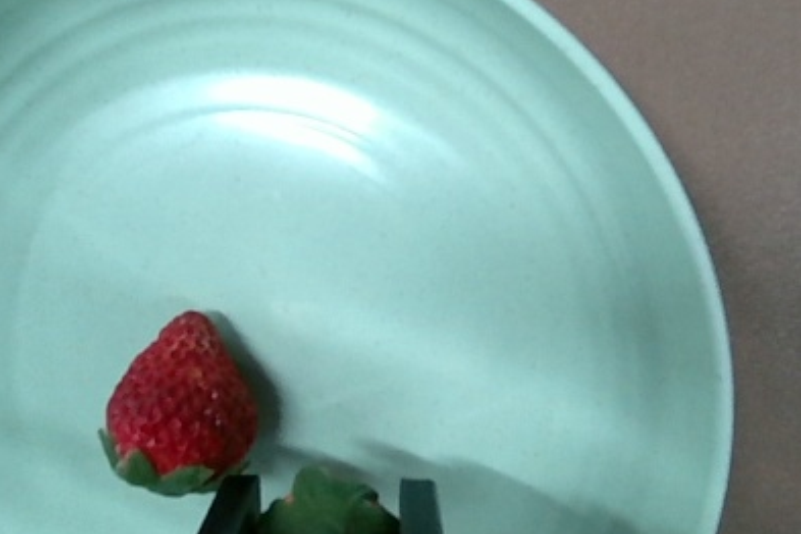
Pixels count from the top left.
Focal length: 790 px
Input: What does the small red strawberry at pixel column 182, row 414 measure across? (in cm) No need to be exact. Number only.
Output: 3
